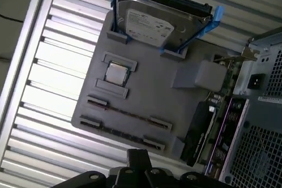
Width-wise, the small silver chip @ (115, 72) comes in at three centimetres.
The distance from the camera to the small silver chip @ (115, 72) is thirty-five centimetres.
